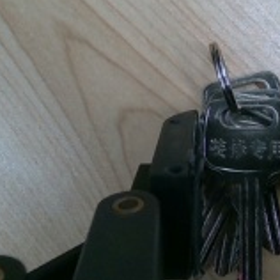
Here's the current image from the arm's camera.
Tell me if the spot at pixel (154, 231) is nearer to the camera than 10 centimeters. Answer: yes
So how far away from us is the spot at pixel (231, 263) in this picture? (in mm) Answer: 91 millimeters
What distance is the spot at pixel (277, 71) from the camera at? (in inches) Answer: 4.2 inches
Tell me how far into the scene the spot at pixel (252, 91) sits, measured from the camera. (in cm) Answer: 9.1 centimeters
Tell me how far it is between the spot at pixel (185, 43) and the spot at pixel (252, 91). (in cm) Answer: 3.0 centimeters
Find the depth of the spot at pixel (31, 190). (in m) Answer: 0.123 meters
